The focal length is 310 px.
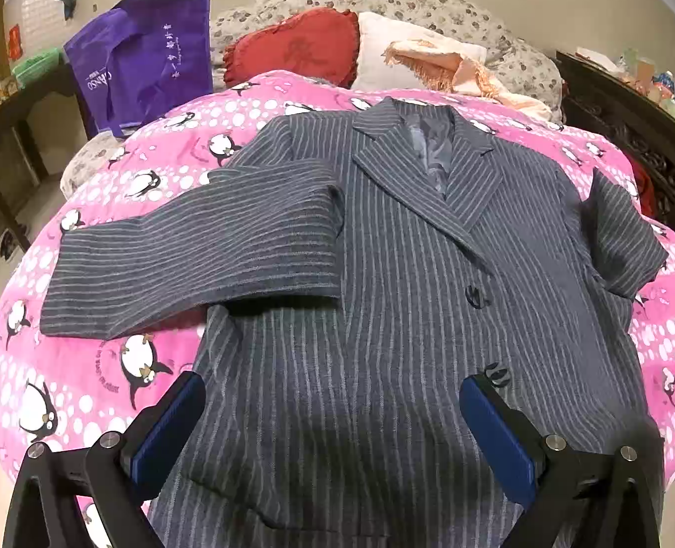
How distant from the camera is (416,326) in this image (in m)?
0.211

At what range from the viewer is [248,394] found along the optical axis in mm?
164

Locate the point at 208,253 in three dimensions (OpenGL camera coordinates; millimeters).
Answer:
(-100, 17, -224)

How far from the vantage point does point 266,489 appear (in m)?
0.138

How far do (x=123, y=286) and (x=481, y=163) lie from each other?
0.399 m

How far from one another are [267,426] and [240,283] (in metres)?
0.090

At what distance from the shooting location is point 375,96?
46.8cm

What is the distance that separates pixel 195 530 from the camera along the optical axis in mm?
113

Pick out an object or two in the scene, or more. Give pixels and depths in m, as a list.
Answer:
- button (498, 374): 0.184 m
- pink penguin-print quilt (88, 392): 0.160 m
- red cushion (292, 49): 0.686 m
- grey pinstriped jacket (386, 317): 0.215 m
- purple bag (142, 64): 0.422 m
- peach shawl (456, 74): 0.611 m

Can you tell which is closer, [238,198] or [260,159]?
[238,198]

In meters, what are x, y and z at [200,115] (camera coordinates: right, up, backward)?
(-0.194, 0.230, -0.364)

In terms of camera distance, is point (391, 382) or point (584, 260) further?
point (584, 260)

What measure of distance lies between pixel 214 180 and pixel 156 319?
15.8 centimetres

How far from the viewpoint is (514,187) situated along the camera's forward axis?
32.0cm

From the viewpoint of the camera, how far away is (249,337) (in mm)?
197

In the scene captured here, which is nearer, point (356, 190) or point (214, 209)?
point (214, 209)

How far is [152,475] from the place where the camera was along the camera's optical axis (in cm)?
5.9

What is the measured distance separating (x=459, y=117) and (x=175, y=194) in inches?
14.38
